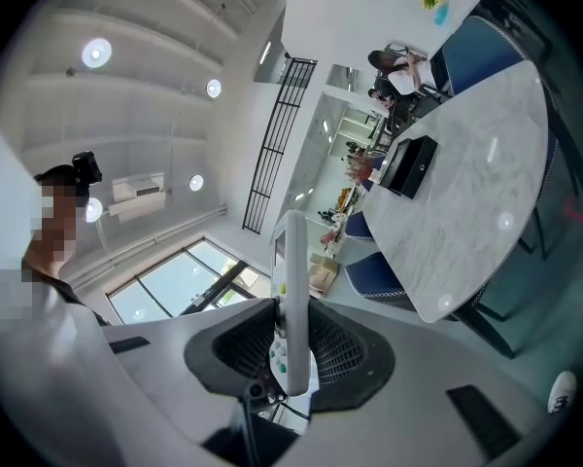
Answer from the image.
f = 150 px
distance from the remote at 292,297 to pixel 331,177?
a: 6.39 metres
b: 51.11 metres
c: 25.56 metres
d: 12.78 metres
a
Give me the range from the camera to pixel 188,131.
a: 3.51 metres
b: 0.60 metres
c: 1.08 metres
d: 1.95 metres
a
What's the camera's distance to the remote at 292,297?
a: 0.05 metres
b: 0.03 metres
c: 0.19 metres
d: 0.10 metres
d
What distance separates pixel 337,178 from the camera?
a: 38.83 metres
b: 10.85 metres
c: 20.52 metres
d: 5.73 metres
d
